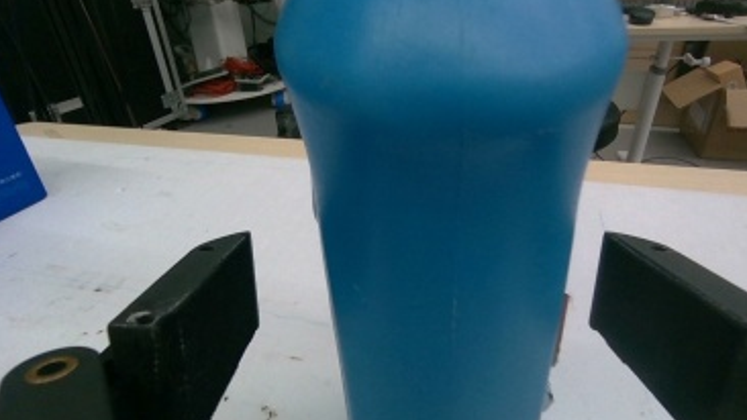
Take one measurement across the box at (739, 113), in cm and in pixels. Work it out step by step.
Actual size ≈ 34.4 cm
Endpoints: (737, 160), (742, 74)
Size in the image = √((742 − 737)² + (160 − 74)²) = 86 px
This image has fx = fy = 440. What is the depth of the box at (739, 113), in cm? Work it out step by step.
Distance from the camera = focal length × actual size ÷ size in the image = 440 × 34.4 ÷ 86 = 176.0 cm
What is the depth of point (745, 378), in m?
0.07
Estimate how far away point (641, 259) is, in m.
0.09
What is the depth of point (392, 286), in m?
0.06
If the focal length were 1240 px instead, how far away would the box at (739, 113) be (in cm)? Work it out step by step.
Distance from the camera = focal length × actual size ÷ size in the image = 1240 × 34.4 ÷ 86 = 496.0 cm
